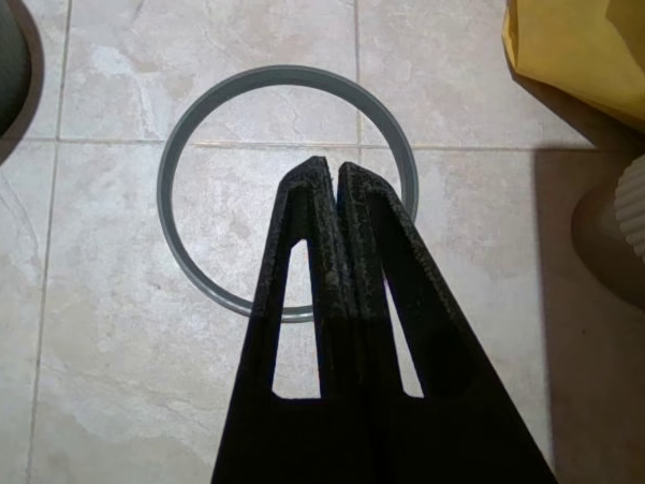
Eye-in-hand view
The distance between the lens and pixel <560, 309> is 26.8 inches.
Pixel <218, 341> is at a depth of 25.4 inches.
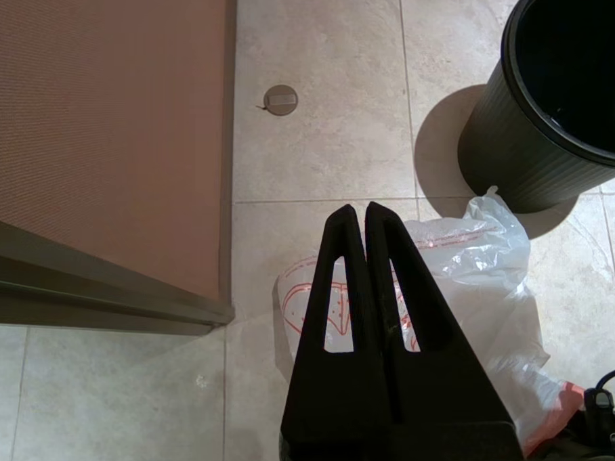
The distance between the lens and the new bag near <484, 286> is 22.5 inches.
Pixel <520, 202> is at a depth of 25.3 inches.
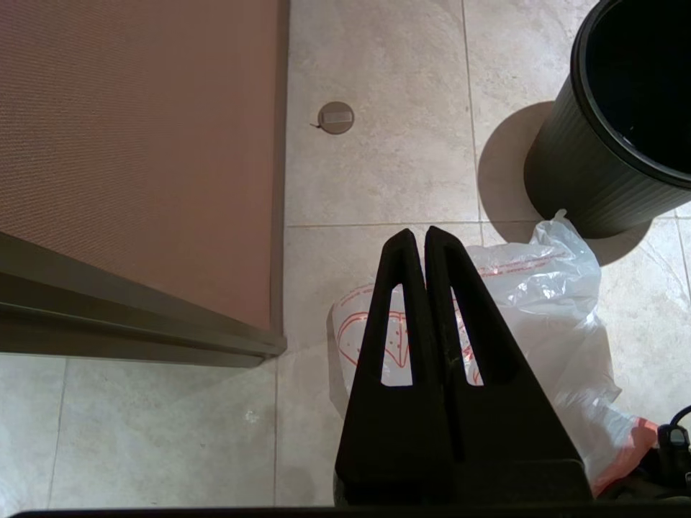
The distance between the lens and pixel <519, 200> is 27.6 inches.
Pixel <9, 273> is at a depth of 7.7 inches.
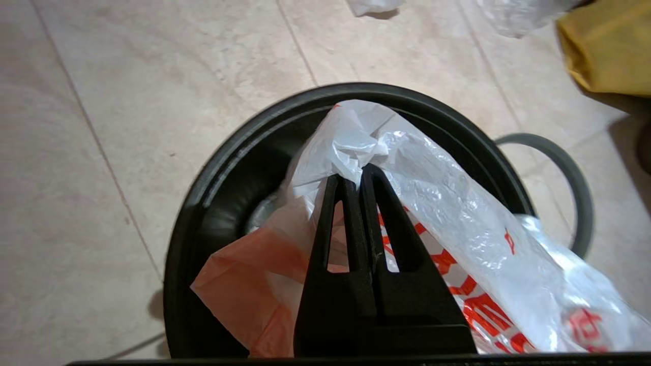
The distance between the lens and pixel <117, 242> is 16.2 inches.
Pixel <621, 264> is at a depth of 22.7 inches.
